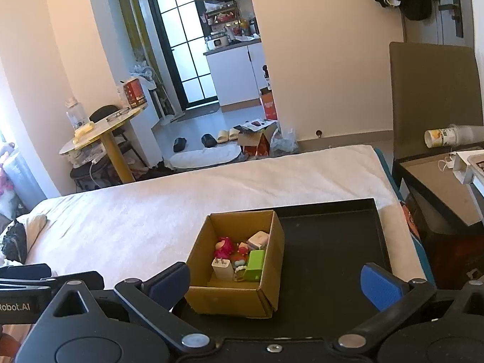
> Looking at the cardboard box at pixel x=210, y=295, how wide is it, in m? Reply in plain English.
It measures about 0.175 m.
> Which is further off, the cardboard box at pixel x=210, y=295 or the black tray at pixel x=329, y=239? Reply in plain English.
The black tray is more distant.
